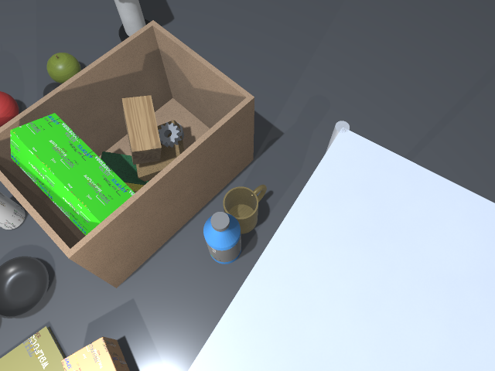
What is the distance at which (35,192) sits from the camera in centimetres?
79.2

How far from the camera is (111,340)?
2.239ft

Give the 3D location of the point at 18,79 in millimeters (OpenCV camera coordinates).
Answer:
(-555, -258, 966)

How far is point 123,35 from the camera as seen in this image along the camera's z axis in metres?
0.979

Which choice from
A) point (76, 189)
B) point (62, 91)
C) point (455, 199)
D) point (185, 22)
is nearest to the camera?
point (455, 199)

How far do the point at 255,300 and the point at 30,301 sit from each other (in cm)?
68.5

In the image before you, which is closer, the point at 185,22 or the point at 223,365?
the point at 223,365

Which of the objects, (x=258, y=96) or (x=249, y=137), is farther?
(x=258, y=96)

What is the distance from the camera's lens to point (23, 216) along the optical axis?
31.70 inches

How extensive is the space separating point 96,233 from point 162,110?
0.428 m

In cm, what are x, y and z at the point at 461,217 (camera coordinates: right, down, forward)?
(12.4, 1.9, 23.0)

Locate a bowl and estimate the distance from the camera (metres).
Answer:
[22,286], 0.752 metres

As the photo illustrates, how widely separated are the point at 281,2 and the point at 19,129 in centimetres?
76.0

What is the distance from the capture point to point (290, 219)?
0.754ft

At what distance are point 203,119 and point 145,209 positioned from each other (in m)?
0.323

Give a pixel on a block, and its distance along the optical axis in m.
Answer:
(141, 129), 0.688 m

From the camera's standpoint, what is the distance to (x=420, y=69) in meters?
0.975

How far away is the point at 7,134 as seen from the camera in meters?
0.654

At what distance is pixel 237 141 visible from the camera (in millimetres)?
740
